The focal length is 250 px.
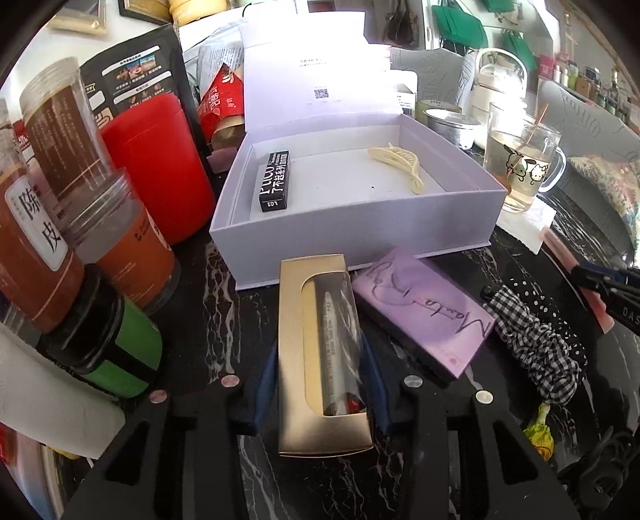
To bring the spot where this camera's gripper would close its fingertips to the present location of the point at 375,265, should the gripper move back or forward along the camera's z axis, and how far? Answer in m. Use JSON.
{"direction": "forward", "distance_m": 0.033}

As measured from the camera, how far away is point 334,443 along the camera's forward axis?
0.065 m

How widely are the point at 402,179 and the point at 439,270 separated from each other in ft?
0.439

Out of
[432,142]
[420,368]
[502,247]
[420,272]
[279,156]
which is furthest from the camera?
[279,156]

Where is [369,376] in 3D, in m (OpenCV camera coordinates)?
(0.019, 0.041, 0.087)

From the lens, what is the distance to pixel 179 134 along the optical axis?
18.1cm

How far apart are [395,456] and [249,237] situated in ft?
0.509

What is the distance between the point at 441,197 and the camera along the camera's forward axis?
0.142 meters

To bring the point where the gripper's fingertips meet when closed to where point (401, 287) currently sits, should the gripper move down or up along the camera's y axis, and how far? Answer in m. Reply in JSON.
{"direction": "up", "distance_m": 0.024}

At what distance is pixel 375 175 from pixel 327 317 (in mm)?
222

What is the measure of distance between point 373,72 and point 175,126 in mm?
306

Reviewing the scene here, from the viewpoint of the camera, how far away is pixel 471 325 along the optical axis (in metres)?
0.125

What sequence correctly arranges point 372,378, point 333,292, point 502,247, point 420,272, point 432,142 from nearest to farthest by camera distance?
point 372,378 → point 333,292 → point 420,272 → point 502,247 → point 432,142

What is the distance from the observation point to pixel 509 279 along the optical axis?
15.8cm

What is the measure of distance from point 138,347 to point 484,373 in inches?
8.76

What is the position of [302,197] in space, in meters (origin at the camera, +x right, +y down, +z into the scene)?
(-0.017, -0.078, 0.252)

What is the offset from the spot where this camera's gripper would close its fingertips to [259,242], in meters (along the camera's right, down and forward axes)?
(-0.037, -0.053, 0.023)

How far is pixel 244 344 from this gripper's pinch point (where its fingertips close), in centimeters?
5.7

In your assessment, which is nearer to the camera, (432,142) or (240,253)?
(240,253)

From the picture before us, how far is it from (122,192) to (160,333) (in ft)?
0.374

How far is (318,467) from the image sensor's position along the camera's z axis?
0.100 m

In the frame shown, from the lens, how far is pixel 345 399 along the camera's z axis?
0.077 metres

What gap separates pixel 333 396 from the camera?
78 mm

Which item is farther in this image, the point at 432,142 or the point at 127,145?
the point at 432,142

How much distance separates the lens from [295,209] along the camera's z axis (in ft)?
0.784

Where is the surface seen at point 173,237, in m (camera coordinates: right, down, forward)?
(-0.152, -0.035, 0.223)

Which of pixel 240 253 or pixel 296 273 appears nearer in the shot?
pixel 296 273
